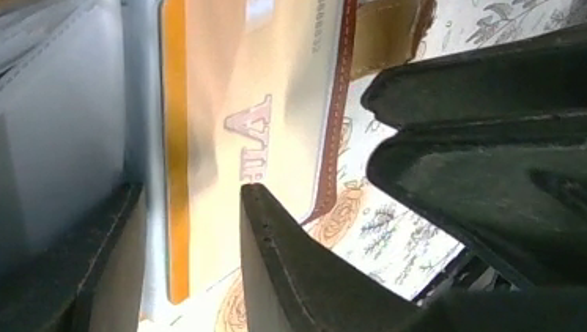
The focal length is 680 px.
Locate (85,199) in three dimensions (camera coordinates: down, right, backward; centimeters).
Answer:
(0.7, -4.2, -13.3)

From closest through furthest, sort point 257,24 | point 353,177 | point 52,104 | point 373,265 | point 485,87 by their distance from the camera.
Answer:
1. point 52,104
2. point 257,24
3. point 485,87
4. point 353,177
5. point 373,265

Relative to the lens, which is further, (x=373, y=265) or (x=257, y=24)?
(x=373, y=265)

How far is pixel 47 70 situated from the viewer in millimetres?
110

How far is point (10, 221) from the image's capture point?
11.5 centimetres

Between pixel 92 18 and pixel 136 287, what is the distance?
0.172ft

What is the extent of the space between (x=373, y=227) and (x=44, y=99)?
188 mm

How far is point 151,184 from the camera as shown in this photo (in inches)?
5.70

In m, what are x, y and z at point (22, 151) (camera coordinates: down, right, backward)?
(-0.002, -0.047, -0.112)

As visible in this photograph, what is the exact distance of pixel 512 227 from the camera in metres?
0.165

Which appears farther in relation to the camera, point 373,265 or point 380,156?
point 373,265

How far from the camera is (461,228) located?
165 mm

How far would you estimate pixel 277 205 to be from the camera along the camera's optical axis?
0.417 feet

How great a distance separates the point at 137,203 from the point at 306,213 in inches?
3.38

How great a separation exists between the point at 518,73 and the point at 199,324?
0.117 meters

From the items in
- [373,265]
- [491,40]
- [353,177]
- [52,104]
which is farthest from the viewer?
[373,265]

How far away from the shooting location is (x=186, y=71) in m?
0.134

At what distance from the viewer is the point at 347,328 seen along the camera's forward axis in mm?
72

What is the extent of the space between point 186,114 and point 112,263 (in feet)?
0.166

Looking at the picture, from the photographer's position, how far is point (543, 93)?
17.2 centimetres

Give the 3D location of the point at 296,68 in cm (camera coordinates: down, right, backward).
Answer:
(-2.4, 0.0, -16.7)

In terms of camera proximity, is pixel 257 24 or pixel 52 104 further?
pixel 257 24

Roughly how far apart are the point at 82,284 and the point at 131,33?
0.055 m
